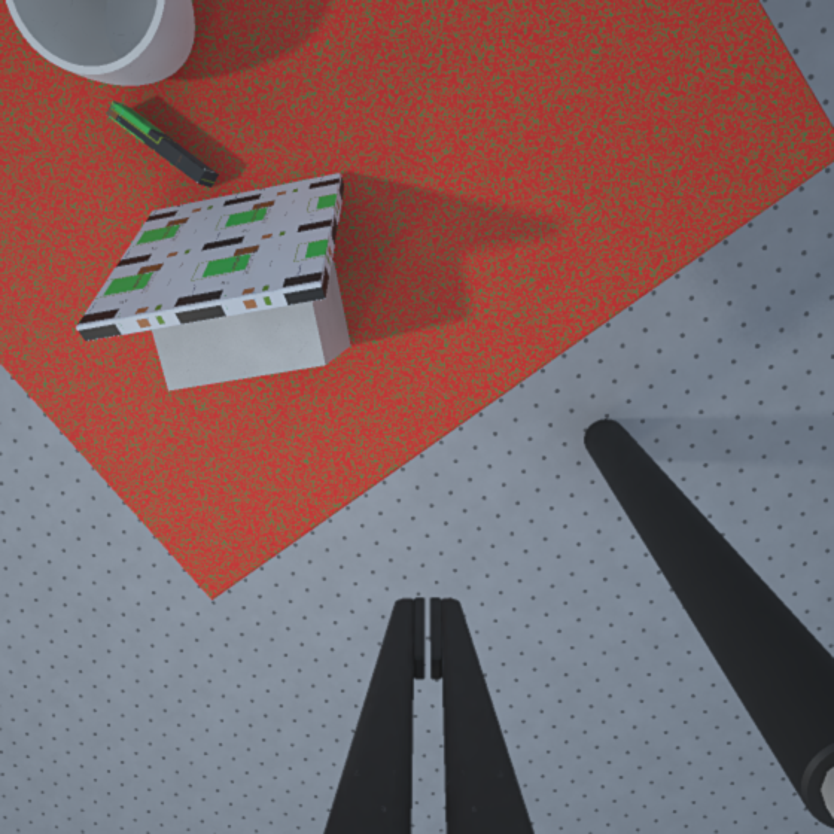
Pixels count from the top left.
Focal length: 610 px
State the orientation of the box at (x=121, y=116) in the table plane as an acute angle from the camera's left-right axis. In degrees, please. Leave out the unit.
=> 37
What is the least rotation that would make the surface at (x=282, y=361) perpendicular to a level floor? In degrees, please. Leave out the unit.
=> 90
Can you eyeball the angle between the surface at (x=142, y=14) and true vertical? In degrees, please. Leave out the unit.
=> 90
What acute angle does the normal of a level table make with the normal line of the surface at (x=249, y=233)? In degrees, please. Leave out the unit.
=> 61
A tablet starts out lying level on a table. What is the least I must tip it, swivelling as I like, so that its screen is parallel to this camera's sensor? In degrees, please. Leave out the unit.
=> 15
